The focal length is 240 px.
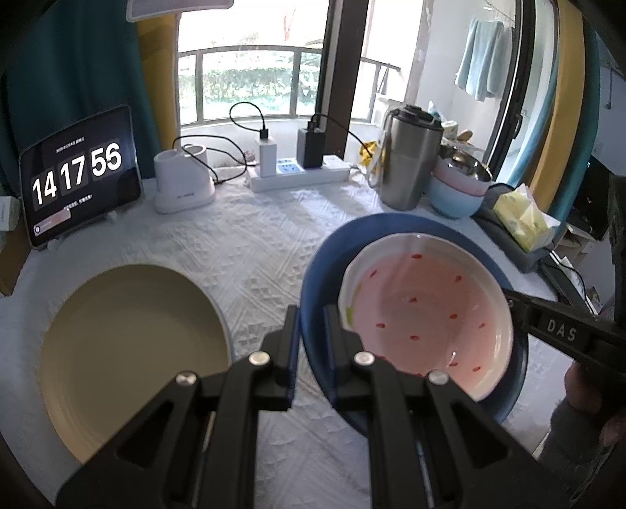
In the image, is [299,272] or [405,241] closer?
[405,241]

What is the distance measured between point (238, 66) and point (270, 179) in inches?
65.77

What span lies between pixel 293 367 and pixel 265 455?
12.0cm

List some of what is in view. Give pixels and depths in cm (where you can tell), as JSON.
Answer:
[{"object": "cream plate", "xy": [125, 352], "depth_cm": 15.5}, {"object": "clock tablet", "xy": [78, 176]}, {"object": "pink strawberry-pattern bowl", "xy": [427, 313], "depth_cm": 16.5}, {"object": "blue plate", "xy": [321, 274], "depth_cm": 13.7}]

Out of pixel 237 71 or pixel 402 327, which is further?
pixel 237 71

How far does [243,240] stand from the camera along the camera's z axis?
291 mm

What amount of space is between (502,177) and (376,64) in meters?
1.534

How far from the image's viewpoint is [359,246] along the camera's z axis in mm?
167

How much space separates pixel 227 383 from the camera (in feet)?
0.208

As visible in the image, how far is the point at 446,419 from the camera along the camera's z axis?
4.7 cm

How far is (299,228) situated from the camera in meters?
0.318

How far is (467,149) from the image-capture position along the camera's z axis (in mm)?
409

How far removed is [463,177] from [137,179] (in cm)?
51.3

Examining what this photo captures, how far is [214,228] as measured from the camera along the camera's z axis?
0.299m

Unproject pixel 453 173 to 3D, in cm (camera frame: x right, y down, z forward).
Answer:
(22.0, -12.2, 31.0)

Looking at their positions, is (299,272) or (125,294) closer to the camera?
(125,294)

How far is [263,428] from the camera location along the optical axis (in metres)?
0.142

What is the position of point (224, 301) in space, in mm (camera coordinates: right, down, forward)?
(-85, 48, 222)
